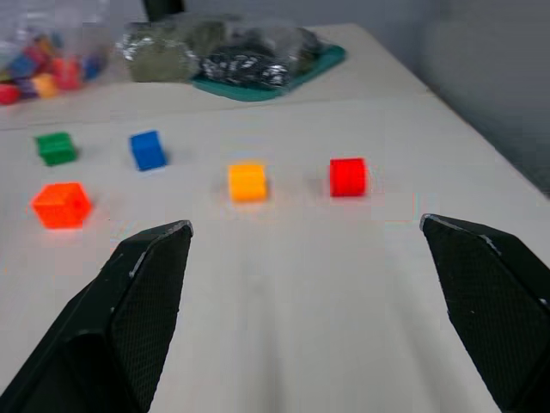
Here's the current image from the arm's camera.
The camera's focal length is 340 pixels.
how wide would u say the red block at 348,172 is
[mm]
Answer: 29 millimeters wide.
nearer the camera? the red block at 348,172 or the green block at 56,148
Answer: the red block
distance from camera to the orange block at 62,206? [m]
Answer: Depth: 0.265 meters.
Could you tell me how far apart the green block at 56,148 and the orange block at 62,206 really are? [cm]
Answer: approx 12.8 centimeters
